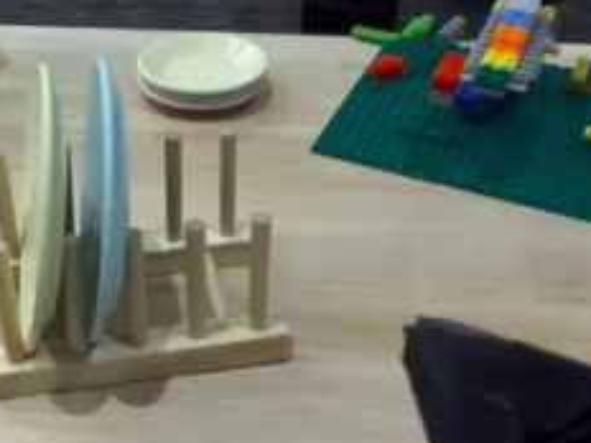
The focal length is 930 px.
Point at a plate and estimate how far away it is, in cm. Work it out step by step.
Pixel: (192, 62)
Endpoints: (138, 64), (266, 64)
Span in pixels = 266 − 138 = 128 px
True span ≈ 7.8 cm
Distance = focal length × true span ÷ span in pixels = 930 × 7.8 ÷ 128 = 56.7 cm
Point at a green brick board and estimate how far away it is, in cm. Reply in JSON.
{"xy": [515, 156], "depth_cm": 51.8}
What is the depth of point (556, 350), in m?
0.405
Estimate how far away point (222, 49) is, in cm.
58.6
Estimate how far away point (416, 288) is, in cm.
43.7
